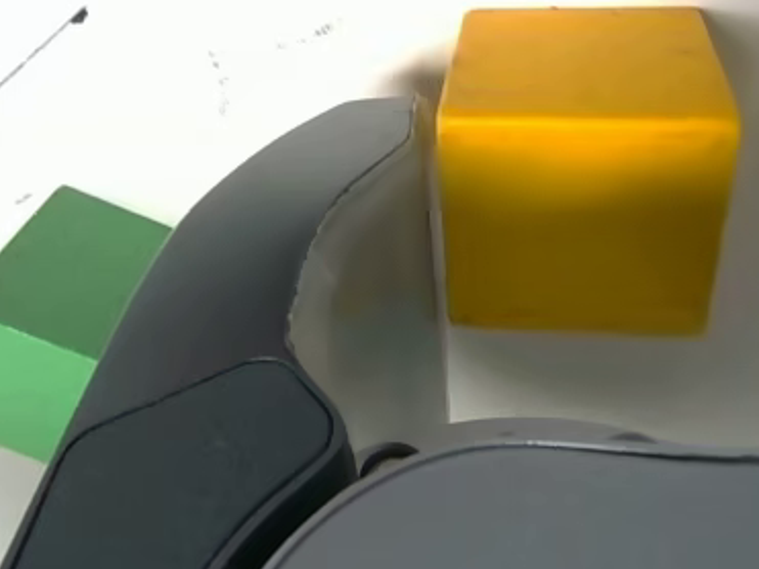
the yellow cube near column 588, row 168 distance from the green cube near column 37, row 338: 10.6 cm
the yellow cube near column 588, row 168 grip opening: 3.9 cm
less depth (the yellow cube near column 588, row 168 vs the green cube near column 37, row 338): The yellow cube
